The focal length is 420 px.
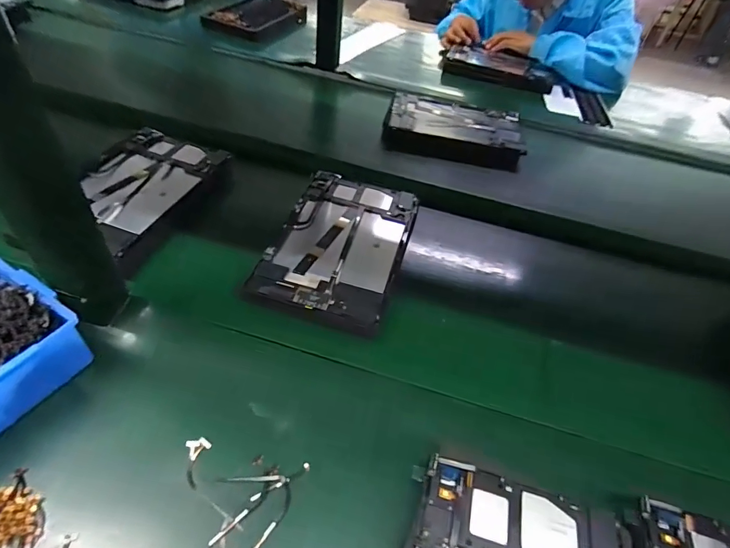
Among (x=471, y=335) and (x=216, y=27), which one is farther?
(x=216, y=27)

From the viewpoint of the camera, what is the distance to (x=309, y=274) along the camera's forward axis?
468 mm

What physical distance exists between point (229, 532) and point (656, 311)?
24.98 inches

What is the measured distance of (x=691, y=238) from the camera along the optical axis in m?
0.599

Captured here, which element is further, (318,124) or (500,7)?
(500,7)

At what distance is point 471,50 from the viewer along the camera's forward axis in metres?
0.970

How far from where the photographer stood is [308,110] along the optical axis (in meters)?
0.945

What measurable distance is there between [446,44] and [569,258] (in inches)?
23.83

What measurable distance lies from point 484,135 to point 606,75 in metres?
0.396

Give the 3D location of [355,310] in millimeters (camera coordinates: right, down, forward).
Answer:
(-11, 38, 441)

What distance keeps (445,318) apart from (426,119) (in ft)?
1.347

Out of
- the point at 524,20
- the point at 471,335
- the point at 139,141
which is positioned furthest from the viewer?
the point at 524,20

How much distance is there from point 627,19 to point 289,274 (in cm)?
95.8

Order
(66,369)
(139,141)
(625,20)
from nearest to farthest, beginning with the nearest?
(66,369)
(139,141)
(625,20)

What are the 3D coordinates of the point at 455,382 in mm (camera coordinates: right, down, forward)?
(92, 111, 428)

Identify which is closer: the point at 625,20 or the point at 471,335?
the point at 471,335

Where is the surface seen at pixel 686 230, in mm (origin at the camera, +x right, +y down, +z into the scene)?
(470, -64, 611)

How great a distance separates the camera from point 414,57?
99.4 centimetres

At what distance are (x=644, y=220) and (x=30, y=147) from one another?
0.774 metres

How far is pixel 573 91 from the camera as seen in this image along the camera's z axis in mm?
926

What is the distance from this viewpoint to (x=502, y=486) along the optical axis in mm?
332

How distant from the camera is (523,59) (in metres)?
0.952

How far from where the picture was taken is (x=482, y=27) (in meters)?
1.084
